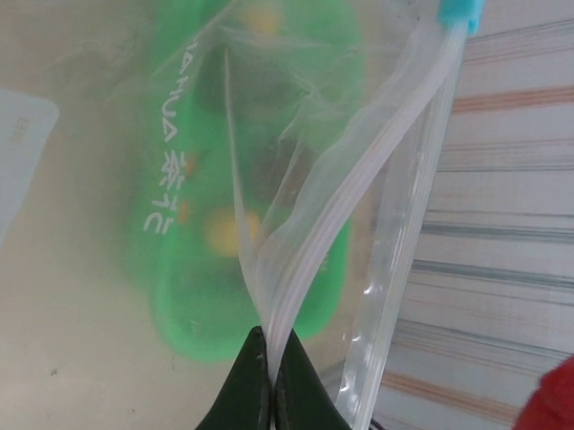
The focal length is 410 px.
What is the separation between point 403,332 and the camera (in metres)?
0.799

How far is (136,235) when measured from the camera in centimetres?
36.5

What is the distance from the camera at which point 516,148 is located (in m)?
0.701

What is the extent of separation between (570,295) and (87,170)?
70.4cm

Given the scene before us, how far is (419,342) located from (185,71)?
645 mm

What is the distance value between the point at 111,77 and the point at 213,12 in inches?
5.08

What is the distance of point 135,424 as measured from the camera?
1.230 ft

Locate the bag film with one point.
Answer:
(248, 164)

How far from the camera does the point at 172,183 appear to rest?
1.279 ft

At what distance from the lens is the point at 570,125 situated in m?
0.660

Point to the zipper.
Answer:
(353, 201)

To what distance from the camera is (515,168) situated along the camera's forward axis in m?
0.701

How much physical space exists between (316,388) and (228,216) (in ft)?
1.189

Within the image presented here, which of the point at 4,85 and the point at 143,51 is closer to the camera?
the point at 4,85

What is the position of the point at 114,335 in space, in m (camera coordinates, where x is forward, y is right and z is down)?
(0.352, -0.151, 0.105)

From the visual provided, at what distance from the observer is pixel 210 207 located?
415 millimetres

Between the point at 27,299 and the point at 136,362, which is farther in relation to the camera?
the point at 136,362

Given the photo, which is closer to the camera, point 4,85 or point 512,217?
point 4,85

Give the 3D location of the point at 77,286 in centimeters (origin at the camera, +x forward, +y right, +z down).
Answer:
(32.2, -17.0, 5.8)
